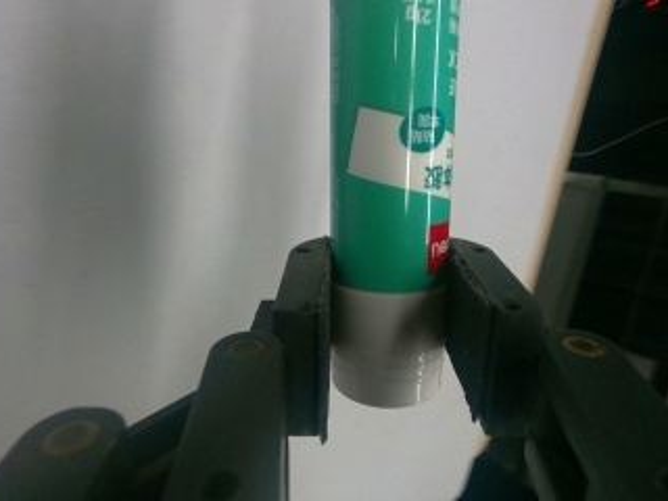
distance the surface at (x=205, y=299) and the surface at (x=466, y=449)
Report lengths in mm.
290 mm.
distance the surface at (x=42, y=136) and the surface at (x=514, y=44)
Report lengths in mm.
252 mm.
distance the surface at (x=516, y=191) and the surface at (x=147, y=245)
Report lengths in mm.
257 mm.
Depth to the surface at (x=466, y=449), please. Report lengths in mm.
356 mm.
Does the camera see the surface at (x=587, y=309) from a shorter distance than the surface at (x=205, y=299)? (yes/no)
No.
